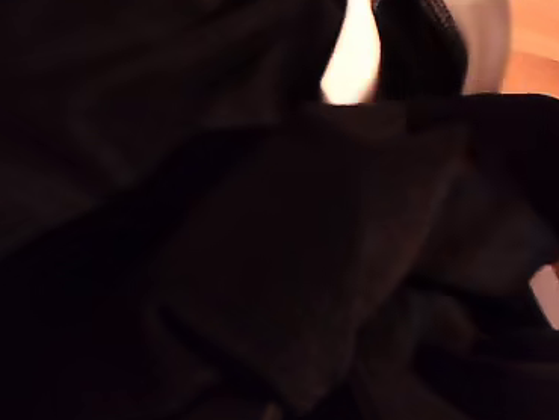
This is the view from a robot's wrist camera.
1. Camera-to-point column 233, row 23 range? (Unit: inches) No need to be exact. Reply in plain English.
Relative to the camera, point column 233, row 23 sits at a depth of 8 inches.
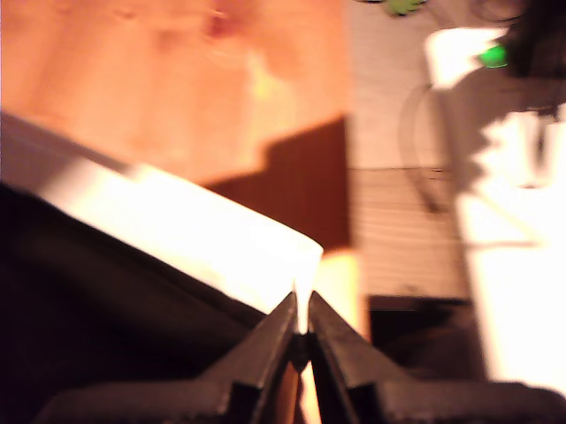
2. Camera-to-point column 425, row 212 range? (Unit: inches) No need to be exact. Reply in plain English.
Relative to the camera, point column 425, row 212 sits at a depth of 42 inches.
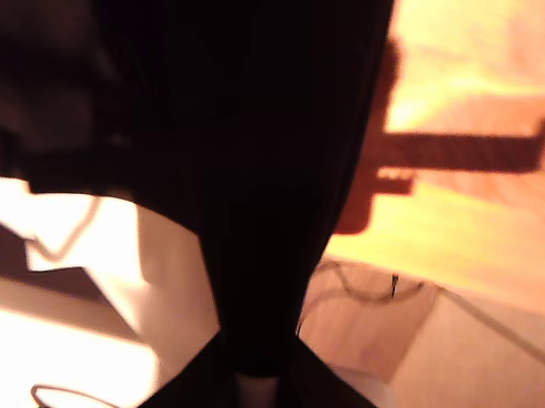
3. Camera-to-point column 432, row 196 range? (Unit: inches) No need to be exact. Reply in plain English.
Relative to the camera, point column 432, row 196 sits at a depth of 7 inches.
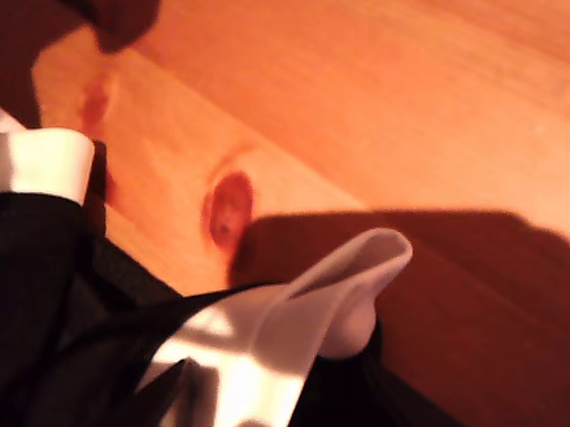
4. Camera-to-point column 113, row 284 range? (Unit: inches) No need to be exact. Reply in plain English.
Relative to the camera, point column 113, row 284 sits at a depth of 7 inches.
